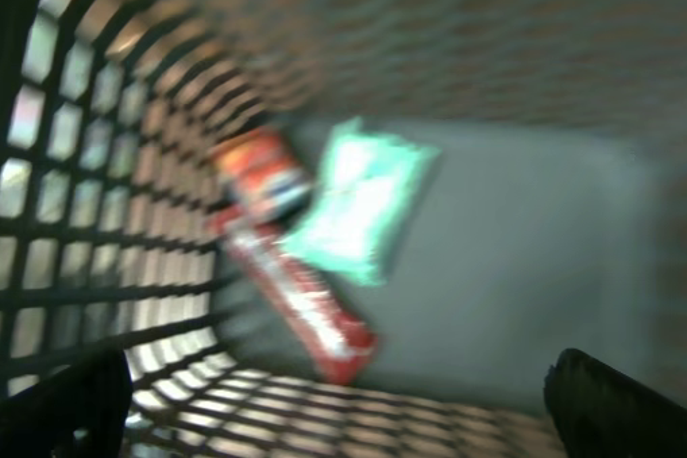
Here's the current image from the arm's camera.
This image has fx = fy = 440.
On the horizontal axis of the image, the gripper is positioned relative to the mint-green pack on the left.
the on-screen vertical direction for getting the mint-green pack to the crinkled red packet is down
